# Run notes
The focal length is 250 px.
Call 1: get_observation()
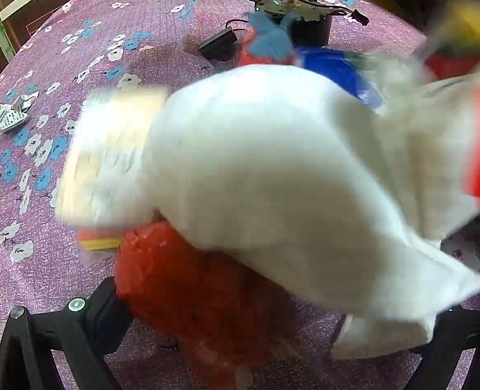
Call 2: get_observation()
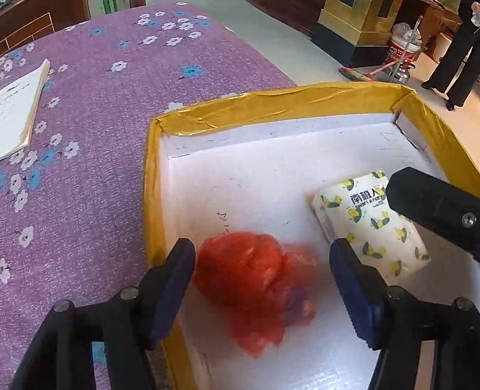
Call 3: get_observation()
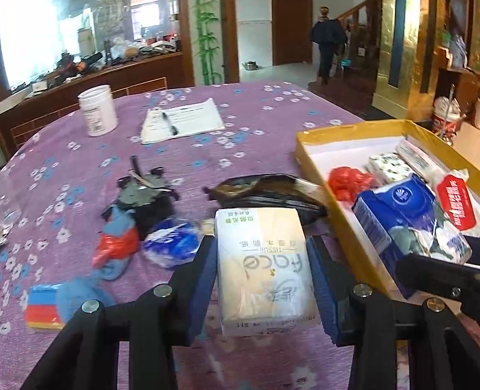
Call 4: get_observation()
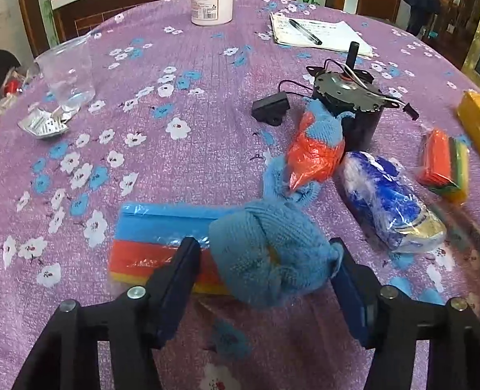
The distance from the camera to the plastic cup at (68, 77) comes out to 0.22 m.
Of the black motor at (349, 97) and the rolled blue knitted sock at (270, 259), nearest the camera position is the rolled blue knitted sock.
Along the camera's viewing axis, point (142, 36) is 0.38 m out.
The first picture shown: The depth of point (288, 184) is 0.06 m.
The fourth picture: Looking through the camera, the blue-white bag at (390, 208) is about 0.12 m away.
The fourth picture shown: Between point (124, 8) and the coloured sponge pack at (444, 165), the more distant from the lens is point (124, 8).
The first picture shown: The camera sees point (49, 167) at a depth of 0.15 m.
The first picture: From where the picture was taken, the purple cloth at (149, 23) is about 0.26 m away.
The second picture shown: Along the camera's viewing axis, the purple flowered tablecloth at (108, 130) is 0.21 m out.
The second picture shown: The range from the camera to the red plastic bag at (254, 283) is 0.12 m.
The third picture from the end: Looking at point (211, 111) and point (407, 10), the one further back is point (407, 10).
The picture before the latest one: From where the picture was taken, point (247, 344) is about 0.17 m away.
